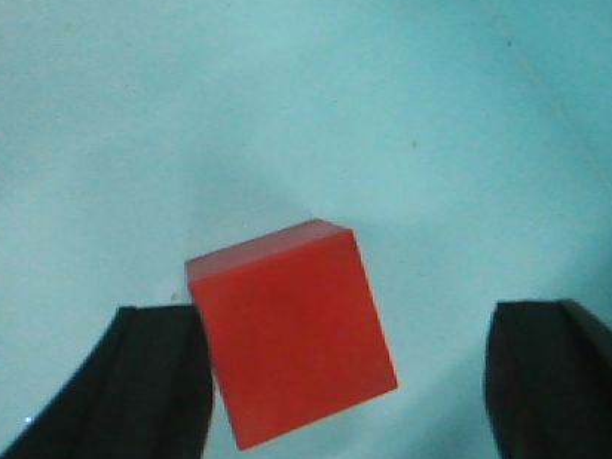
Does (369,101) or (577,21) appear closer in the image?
(577,21)

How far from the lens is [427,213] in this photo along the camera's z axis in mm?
201

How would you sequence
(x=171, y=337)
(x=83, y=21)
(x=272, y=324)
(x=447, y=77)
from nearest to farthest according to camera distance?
1. (x=171, y=337)
2. (x=272, y=324)
3. (x=83, y=21)
4. (x=447, y=77)

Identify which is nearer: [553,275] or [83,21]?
[83,21]

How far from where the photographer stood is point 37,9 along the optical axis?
176mm

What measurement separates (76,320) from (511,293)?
4.53 inches

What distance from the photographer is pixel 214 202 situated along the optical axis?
0.189 meters

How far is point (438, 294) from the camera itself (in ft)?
0.669

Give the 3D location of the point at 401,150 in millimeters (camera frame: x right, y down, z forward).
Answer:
(26, -21, 198)

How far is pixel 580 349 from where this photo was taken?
98 millimetres

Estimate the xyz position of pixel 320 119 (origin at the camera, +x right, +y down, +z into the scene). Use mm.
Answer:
(4, -29, 193)

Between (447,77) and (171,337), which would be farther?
(447,77)

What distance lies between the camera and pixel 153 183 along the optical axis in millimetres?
185

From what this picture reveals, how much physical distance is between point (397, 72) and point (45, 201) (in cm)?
9.6

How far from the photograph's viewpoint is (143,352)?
0.329 ft

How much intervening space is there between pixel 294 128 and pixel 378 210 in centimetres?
3.2

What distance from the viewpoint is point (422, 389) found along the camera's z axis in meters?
0.205

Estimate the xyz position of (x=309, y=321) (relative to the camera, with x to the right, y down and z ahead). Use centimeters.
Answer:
(0.1, 1.9, 15.9)

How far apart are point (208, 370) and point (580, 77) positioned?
112 millimetres

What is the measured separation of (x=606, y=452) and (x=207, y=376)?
0.196 feet

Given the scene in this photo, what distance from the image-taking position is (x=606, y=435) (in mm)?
84

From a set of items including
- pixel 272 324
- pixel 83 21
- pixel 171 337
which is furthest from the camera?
pixel 83 21

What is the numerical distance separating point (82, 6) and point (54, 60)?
0.049ft
